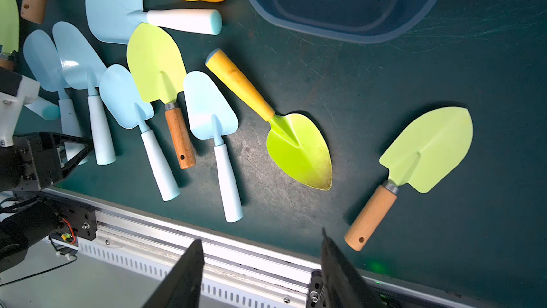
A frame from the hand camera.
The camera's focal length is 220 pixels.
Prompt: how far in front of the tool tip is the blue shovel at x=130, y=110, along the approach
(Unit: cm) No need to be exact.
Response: 24 cm

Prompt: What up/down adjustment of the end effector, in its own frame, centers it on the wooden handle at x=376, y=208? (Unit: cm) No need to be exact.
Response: down 11 cm

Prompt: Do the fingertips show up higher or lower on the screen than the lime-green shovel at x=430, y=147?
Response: lower

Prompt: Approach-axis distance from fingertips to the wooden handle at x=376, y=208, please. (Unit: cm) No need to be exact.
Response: 14 cm

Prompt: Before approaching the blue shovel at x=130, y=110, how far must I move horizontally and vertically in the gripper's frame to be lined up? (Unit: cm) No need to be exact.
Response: left 20 cm, then down 3 cm

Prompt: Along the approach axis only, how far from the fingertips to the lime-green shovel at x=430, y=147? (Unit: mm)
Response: 157 mm

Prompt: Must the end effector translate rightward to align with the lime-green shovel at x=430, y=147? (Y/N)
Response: Y

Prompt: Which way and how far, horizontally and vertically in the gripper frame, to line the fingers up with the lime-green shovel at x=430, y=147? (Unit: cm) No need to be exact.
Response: right 19 cm, then down 4 cm

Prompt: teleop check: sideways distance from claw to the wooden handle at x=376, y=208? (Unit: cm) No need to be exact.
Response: right 14 cm

